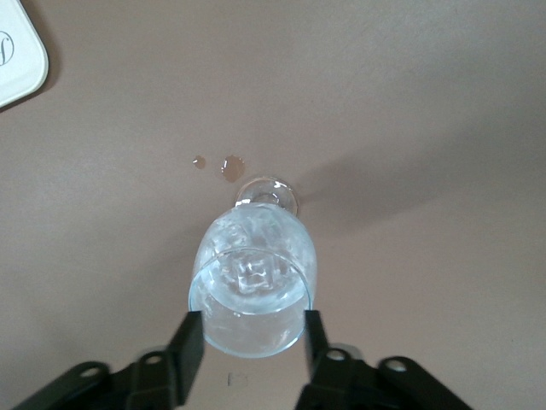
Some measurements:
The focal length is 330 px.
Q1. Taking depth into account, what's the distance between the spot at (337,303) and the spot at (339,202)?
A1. 4.8 in.

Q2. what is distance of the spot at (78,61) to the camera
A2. 12.8 in.

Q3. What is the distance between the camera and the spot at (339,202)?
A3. 14.0 in.

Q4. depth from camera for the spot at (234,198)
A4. 14.0 in.

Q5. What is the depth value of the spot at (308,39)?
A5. 12.4 in.

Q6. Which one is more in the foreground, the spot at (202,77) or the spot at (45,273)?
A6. The spot at (202,77).

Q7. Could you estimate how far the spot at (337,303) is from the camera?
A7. 15.1 in.

